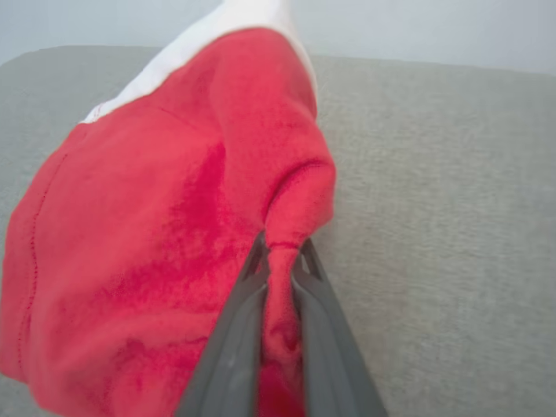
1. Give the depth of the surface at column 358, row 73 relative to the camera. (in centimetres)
23.8
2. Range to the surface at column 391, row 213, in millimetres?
145
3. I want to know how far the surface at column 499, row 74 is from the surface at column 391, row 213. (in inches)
6.1
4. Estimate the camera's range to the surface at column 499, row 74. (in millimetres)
202
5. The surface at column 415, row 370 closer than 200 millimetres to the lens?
yep
